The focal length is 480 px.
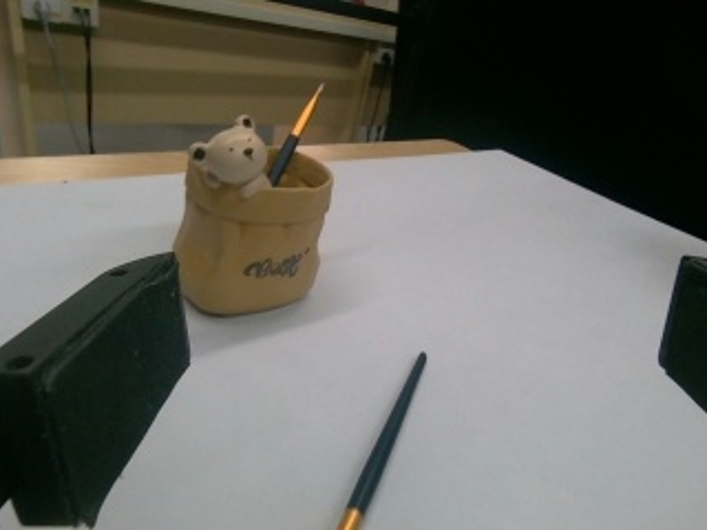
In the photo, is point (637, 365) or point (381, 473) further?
point (637, 365)

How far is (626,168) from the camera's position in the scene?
1152mm

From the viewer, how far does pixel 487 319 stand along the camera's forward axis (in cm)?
32.1

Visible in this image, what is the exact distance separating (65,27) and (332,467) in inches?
58.94

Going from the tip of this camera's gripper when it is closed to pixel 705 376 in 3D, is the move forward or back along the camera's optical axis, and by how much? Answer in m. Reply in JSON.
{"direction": "back", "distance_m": 0.030}

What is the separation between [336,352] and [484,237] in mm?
234

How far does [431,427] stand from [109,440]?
0.183 m

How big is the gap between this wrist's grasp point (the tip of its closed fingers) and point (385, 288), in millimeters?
219

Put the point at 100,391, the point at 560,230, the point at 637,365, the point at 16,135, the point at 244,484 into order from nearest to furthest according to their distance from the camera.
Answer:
the point at 100,391
the point at 244,484
the point at 637,365
the point at 560,230
the point at 16,135

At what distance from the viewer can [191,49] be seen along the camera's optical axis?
151.5 centimetres

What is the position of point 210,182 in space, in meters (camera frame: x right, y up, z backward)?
(-0.067, 0.039, -0.230)

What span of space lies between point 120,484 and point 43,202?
0.234 meters

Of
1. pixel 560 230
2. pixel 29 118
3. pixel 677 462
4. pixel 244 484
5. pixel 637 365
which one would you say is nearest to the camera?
pixel 244 484

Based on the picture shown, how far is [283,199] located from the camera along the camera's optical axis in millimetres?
244

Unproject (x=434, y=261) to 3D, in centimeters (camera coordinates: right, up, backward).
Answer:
(6.4, 0.3, -37.7)

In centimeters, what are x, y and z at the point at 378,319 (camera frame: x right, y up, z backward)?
(1.6, -3.3, -29.6)

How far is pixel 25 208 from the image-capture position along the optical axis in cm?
31.9

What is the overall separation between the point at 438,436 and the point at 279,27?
1.696 meters

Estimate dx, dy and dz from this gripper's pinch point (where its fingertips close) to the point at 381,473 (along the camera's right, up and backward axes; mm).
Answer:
(-3, -84, -85)

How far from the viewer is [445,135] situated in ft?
5.201

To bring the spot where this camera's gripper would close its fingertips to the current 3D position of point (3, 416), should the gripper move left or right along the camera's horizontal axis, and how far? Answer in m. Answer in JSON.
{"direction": "left", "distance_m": 0.055}

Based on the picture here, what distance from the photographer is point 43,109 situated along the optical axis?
1.362 metres

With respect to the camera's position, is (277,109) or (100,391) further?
(277,109)

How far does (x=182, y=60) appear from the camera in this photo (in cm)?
151.4

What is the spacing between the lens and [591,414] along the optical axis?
259 mm

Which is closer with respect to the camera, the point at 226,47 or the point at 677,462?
the point at 677,462

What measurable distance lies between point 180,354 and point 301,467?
4.89 inches
